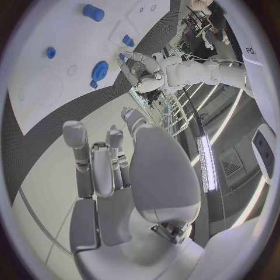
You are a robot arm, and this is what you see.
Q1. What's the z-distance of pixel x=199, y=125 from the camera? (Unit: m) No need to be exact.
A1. 0.57 m or so.

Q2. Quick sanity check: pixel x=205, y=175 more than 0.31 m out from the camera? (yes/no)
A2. yes

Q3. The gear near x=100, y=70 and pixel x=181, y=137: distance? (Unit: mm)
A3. ~2946 mm

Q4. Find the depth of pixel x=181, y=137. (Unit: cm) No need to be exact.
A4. About 260 cm from the camera.

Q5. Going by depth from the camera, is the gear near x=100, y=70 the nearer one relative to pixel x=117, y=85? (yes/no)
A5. yes

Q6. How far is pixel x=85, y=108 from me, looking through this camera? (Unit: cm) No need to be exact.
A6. Pixel x=85, y=108 sits about 29 cm away.

